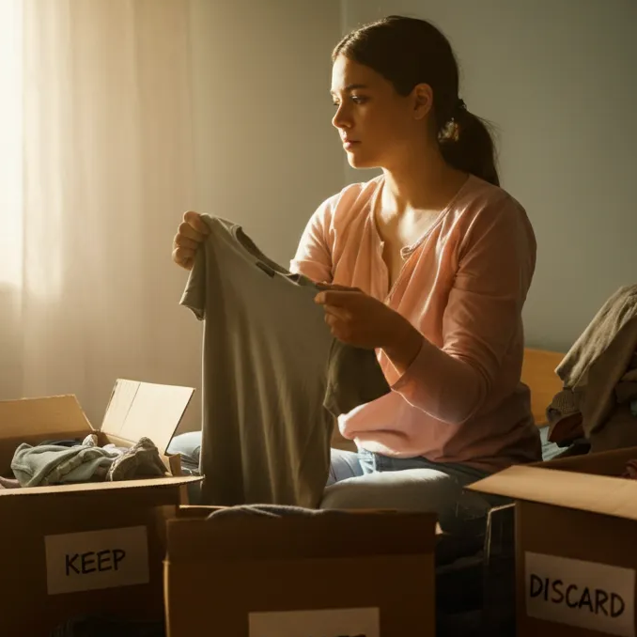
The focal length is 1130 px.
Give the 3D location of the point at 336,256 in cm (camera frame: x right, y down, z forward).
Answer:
(3, -11, 208)

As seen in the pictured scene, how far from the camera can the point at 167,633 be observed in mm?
1232

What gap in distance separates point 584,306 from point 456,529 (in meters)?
1.01

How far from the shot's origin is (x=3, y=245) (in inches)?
115

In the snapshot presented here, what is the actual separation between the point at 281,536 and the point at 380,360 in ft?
2.55

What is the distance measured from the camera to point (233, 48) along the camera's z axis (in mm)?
3264

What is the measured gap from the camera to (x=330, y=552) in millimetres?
1229

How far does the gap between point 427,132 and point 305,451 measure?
0.64m

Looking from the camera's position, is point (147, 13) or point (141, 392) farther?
point (147, 13)

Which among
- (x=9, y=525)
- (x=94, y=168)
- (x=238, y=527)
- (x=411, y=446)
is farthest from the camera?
(x=94, y=168)

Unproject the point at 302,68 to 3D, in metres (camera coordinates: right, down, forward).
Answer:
(-0.05, -0.74, 3.35)

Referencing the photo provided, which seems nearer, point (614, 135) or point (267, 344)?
point (267, 344)

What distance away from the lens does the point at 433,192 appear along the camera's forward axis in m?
1.96

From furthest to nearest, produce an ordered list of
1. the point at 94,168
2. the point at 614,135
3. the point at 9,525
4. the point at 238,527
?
the point at 94,168 > the point at 614,135 > the point at 9,525 > the point at 238,527

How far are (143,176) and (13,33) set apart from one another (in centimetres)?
48

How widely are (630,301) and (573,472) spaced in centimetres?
58

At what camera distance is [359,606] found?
48.6 inches

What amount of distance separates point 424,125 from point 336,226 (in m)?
0.27

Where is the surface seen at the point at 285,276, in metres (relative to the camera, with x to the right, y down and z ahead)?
(-0.05, -0.06, 1.64)

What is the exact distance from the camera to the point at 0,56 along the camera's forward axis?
9.48ft

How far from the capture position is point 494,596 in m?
1.44

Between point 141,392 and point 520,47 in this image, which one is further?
point 520,47

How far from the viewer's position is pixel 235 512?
4.05ft
